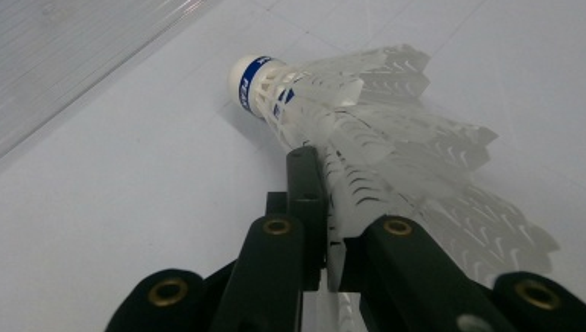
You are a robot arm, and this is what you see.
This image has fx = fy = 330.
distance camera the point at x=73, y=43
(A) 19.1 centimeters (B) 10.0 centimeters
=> (A) 19.1 centimeters
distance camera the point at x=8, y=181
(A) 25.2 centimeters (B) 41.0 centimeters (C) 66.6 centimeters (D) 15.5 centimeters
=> (D) 15.5 centimeters
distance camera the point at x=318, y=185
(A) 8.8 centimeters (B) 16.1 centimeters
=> (A) 8.8 centimeters
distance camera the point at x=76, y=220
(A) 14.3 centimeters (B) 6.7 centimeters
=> (A) 14.3 centimeters
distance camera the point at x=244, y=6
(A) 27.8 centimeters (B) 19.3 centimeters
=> (B) 19.3 centimeters
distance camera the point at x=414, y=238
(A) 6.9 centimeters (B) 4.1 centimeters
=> (A) 6.9 centimeters
